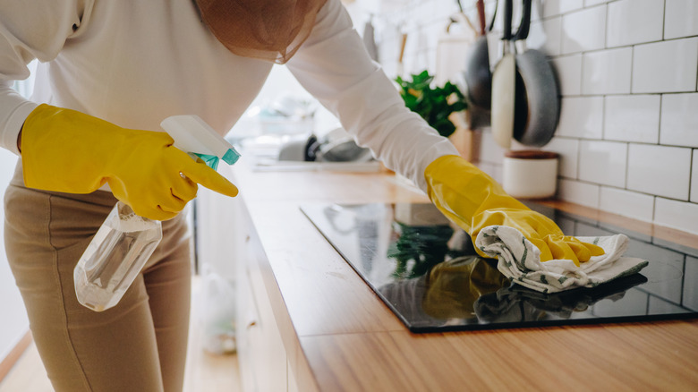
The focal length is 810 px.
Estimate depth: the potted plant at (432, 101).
about 1.84 m
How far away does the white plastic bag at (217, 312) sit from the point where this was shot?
about 2.35 m
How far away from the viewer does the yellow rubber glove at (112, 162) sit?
about 0.98 m
